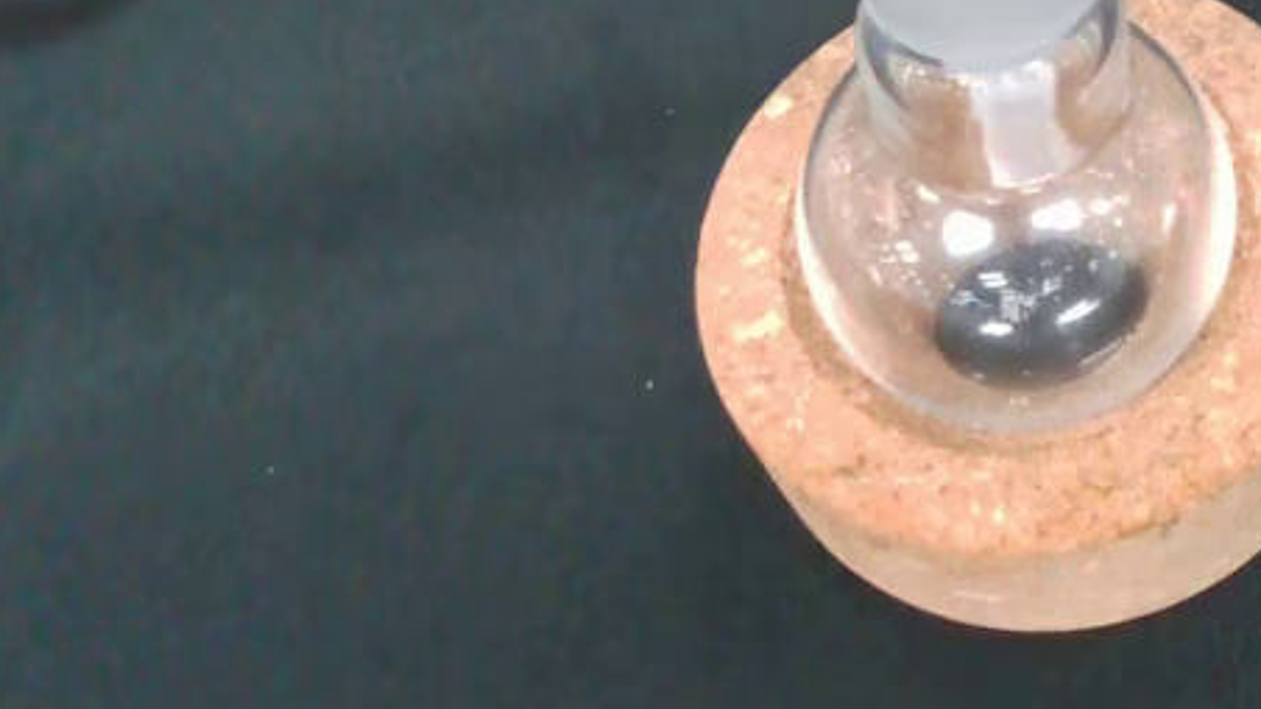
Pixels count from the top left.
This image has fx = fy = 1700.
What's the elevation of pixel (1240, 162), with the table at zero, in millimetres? 30 mm.
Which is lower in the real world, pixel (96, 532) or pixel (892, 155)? Pixel (96, 532).
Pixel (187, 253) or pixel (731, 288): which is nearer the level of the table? Pixel (187, 253).
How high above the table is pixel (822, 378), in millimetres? 30 mm.
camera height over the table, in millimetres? 200 mm.
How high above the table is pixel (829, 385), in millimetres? 30 mm.
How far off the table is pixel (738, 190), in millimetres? 30 mm.
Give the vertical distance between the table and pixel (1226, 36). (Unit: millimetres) 30 mm.
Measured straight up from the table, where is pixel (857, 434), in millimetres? 30 mm.
